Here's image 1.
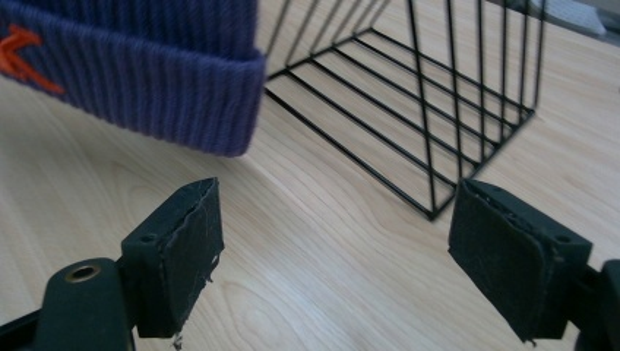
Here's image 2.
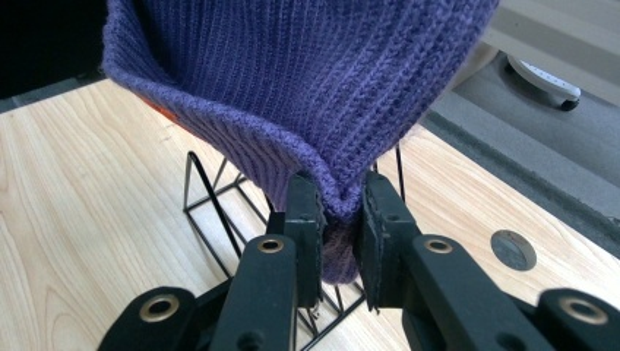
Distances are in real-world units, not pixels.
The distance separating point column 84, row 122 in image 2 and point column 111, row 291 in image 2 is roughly 25.0 centimetres.
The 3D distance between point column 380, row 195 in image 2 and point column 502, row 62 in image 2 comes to 202.8 centimetres.
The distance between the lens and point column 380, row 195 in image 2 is 8.7 centimetres.
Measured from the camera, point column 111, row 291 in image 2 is 29.1 centimetres away.
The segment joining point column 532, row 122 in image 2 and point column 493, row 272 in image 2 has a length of 140.7 centimetres.
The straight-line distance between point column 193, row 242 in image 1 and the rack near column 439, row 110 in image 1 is 25.0 centimetres.
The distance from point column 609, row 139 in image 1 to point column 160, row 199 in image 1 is 35.5 centimetres.
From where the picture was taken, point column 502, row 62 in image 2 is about 171.9 centimetres away.
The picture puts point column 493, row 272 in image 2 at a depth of 33.3 centimetres.
